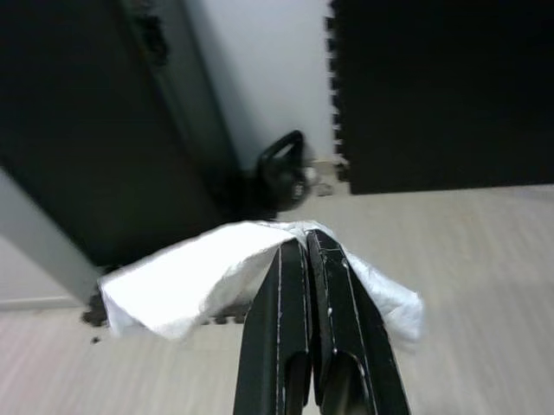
By my estimate, the white tissue at (183, 286) is 10.6 cm from the camera.
The depth of the point at (356, 218) is 108.4 cm.
By my estimate, the point at (357, 350) is 6.5 cm from the camera.
